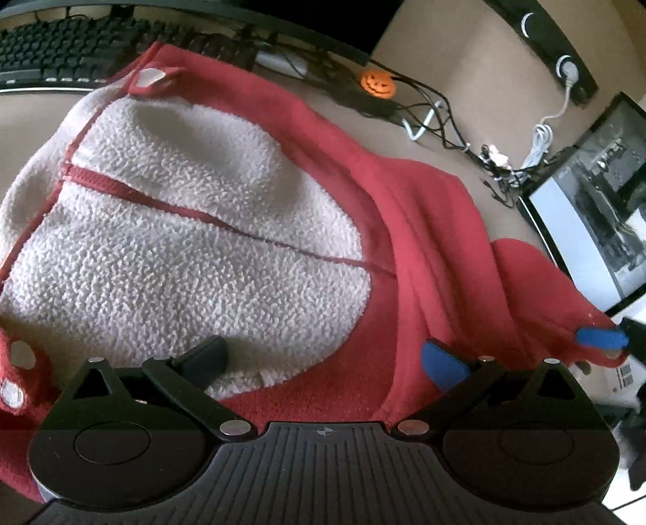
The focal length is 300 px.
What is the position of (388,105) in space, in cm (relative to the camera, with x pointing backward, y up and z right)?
(-42.4, 26.2, 9.7)

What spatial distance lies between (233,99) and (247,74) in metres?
0.035

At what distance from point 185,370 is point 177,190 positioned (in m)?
0.136

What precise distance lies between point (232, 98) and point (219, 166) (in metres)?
0.091

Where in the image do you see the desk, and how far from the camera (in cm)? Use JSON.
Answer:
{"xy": [477, 129], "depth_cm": 49.9}

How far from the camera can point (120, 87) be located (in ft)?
0.611

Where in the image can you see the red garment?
(428, 226)

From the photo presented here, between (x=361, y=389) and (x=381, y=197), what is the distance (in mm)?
151

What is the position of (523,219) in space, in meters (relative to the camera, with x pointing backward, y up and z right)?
(-0.559, 0.111, 0.435)

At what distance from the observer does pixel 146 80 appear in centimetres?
19.3

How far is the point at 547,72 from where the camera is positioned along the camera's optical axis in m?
0.370

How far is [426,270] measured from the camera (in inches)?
8.73

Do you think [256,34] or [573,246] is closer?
[256,34]

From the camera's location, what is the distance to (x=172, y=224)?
17.5 centimetres

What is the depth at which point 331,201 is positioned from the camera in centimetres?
26.0

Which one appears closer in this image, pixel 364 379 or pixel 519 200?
pixel 364 379

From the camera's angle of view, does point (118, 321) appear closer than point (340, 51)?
Yes

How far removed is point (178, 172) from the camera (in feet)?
0.605

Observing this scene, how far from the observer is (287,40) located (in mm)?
341
